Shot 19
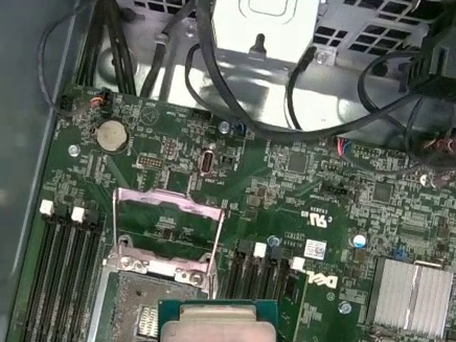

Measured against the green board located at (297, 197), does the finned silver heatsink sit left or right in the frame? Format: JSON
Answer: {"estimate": "right"}
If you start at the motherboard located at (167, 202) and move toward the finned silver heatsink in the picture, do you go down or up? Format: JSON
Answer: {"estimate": "down"}
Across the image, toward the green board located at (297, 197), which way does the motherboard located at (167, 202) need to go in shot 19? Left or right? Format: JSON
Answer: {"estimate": "right"}
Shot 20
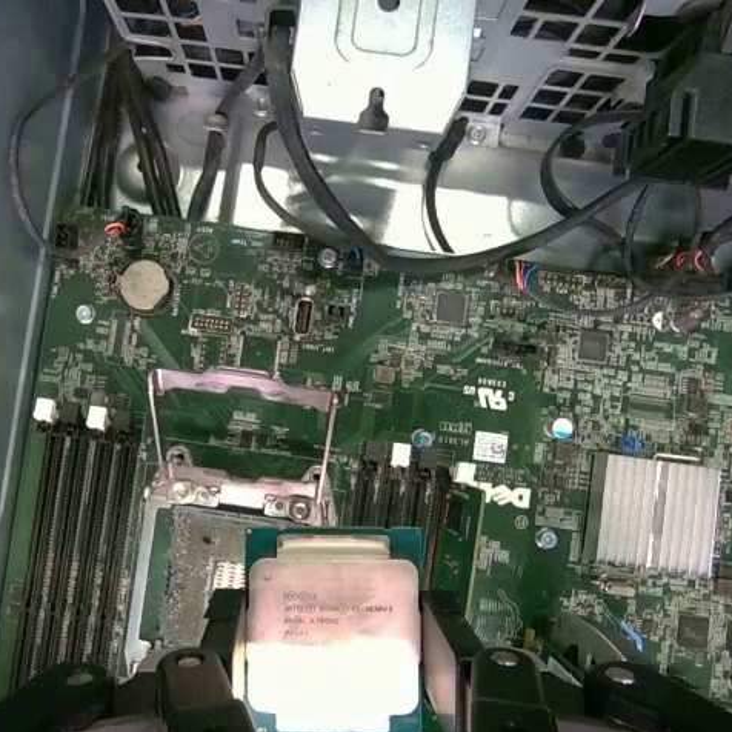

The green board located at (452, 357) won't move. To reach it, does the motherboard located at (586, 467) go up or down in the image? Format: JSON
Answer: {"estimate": "up"}
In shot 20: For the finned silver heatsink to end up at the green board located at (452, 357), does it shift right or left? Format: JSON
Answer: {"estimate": "left"}
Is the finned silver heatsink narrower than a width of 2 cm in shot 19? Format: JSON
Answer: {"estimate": false}
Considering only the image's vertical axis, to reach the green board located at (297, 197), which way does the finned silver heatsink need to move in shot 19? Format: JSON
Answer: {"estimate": "up"}
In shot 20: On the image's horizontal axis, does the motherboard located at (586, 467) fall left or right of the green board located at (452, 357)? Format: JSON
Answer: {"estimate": "right"}
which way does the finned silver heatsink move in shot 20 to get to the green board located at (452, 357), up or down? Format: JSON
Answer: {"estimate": "up"}
